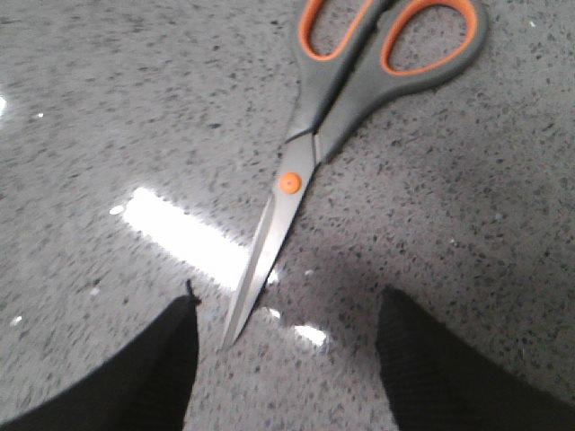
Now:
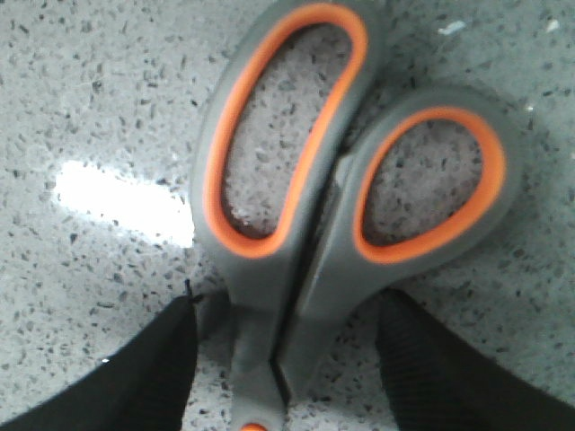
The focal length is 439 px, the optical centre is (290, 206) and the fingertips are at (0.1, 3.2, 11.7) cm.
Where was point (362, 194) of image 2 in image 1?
[390, 34]
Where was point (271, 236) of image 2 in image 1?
[331, 53]
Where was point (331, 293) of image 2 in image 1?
[361, 89]
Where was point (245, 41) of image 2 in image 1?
out of view
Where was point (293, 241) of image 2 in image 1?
[343, 57]
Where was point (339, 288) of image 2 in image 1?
[366, 87]
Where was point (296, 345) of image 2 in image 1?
[330, 121]
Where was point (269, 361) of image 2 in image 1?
[312, 129]
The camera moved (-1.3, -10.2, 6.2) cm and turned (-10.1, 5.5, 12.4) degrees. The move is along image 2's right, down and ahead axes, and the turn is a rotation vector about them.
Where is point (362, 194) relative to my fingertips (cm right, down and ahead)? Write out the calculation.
Match in image 1: (390, 34)
Lens distortion: small
Without the rotation = (390, 34) rotated by (10.1, -5.5, -12.4) degrees = (303, -74)
Shift in y = -74 − 194 = -268 px
Pixels from centre = -74 − 206 = -280 px
Depth = (focal length × move down − pixels from centre × move ahead) ÷ shift = (439 × (-10.2) − (-280) × 6.2) ÷ (-268) = (-4477.8 − (-1736)) ÷ (-268) = -2741.8 ÷ (-268) = 10.2 cm
Right of the camera = (x − centre x) × depth ÷ focal length = (362 − 290) × 10.2 ÷ 439 = 1.7 cm
Down from the camera = (y − centre y) × depth ÷ focal length = (194 − 206) × 10.2 ÷ 439 = -0.3 cm
Offset = (right, down, depth) − fingertips = (1.7, -0.3, 10.2) − (0.1, 3.2, 11.7) = (1.6, -3.5, -1.5) cm
Between the fingers? no
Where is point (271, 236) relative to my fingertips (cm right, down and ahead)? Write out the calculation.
Match in image 1: (331, 53)
Lens distortion: small
Without the rotation = (331, 53) rotated by (10.1, -5.5, -12.4) degrees = (245, -41)
Shift in y = -41 − 236 = -277 px
Pixels from centre = -41 − 206 = -247 px
Depth = (focal length × move down − pixels from centre × move ahead) ÷ shift = (439 × (-10.2) − (-247) × 6.2) ÷ (-277) = (-4477.8 − (-1531.4)) ÷ (-277) = -2946.4 ÷ (-277) = 10.6 cm
Right of the camera = (x − centre x) × depth ÷ focal length = (271 − 290) × 10.6 ÷ 439 = -0.5 cm
Down from the camera = (y − centre y) × depth ÷ focal length = (236 − 206) × 10.6 ÷ 439 = 0.7 cm
Offset = (right, down, depth) − fingertips = (-0.5, 0.7, 10.6) − (0.1, 3.2, 11.7) = (-0.6, -2.5, -1.1) cm
Between the fingers? no
